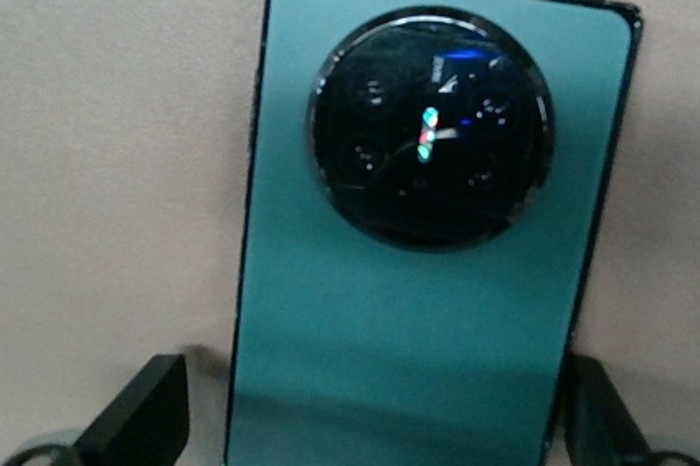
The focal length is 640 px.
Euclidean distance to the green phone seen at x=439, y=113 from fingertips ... 3.2 in.
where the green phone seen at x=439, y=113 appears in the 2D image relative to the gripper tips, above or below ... Above.
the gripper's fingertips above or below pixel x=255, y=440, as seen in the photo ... Above.
